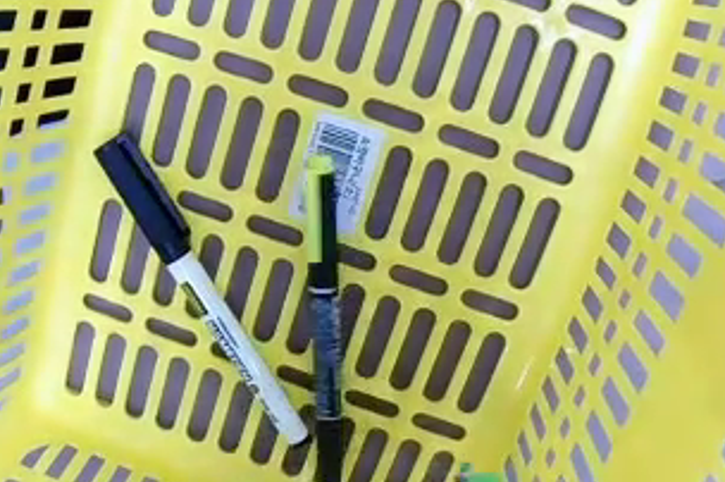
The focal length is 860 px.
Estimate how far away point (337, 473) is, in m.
0.339
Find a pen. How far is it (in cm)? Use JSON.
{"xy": [320, 172], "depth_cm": 29.3}
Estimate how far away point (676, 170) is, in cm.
23.7
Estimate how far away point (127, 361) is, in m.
0.346
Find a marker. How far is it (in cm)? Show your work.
Pixel: (122, 165)
Edge pixels: (111, 142), (300, 443)
Size in pixels = √((300 - 111)² + (443 - 142)²) = 355 px
Actual size ≈ 13.6 cm
Depth = focal length × actual size / size in pixels = 860 × 13.6 / 355 = 32.9 cm
